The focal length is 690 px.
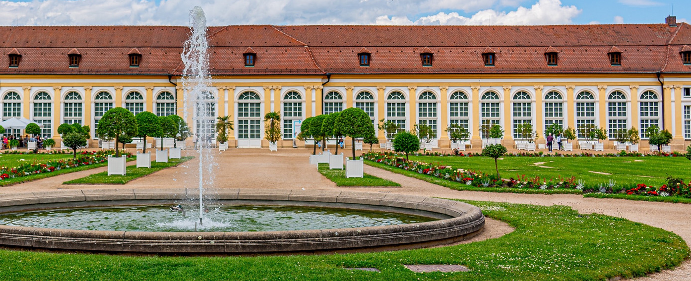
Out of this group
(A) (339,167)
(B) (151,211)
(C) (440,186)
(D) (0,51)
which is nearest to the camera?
(B) (151,211)

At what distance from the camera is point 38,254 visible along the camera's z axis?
7623mm

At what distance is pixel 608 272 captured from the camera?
26.4 ft

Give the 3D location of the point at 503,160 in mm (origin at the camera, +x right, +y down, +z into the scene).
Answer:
(6972, 888, 33121)

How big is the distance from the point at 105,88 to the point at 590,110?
33693 mm

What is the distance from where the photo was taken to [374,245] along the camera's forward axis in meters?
8.70

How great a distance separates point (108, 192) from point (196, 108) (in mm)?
28394

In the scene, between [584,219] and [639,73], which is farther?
[639,73]

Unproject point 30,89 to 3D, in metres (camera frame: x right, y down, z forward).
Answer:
(-21.99, -3.50, 45.44)

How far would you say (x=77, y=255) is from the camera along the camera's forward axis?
7.67 metres

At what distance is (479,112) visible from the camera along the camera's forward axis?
50.2 m

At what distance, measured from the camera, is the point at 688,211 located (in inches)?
604

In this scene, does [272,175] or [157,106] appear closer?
[272,175]

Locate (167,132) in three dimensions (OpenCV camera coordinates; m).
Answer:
(-8.43, -0.38, 31.94)

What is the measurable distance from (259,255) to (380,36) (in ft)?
145

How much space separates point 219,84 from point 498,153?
29.0 m

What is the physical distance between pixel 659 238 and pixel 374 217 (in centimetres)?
412

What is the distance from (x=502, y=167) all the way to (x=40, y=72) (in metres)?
32.3

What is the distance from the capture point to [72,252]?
310 inches

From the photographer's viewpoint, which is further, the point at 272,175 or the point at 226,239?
the point at 272,175

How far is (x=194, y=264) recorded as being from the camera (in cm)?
729

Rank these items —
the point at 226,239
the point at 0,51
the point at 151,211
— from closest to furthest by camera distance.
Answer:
the point at 226,239, the point at 151,211, the point at 0,51

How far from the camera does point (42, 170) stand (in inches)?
834
